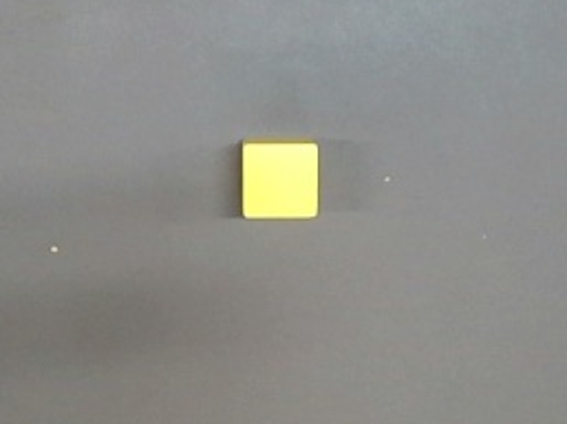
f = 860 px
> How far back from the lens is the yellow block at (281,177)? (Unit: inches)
22.9in
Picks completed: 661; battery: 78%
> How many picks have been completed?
661 picks
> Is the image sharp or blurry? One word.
Blurry
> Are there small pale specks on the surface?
Yes, a few small pale specks are on the surface.
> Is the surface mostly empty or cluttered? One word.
Empty
